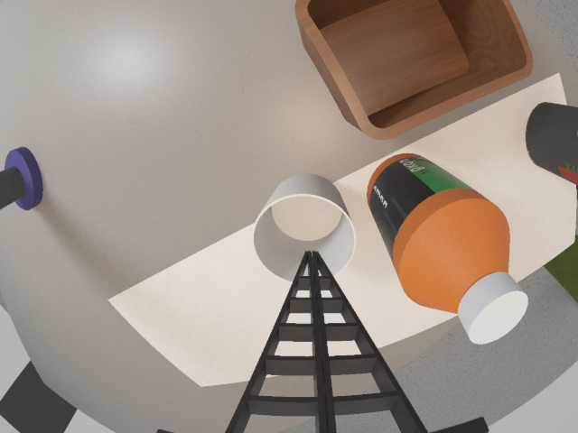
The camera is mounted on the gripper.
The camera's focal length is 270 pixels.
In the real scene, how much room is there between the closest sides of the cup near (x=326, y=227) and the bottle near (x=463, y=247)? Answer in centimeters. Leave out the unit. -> 1.7
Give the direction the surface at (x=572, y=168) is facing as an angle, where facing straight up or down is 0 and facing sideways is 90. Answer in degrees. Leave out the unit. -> 90
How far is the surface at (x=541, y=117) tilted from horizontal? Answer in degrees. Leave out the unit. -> 90
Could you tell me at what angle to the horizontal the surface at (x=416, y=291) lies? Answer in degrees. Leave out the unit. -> 54
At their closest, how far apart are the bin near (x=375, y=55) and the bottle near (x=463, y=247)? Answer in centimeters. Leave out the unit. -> 3.3
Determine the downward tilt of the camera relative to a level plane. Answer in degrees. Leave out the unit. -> 65
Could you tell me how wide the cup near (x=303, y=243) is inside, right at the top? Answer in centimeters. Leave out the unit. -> 6.7
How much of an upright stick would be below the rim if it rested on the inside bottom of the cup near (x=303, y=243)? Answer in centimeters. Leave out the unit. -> 5.7
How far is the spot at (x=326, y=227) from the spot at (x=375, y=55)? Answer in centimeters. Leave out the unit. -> 14.8
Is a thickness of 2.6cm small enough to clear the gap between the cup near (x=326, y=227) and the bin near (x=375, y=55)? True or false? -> true
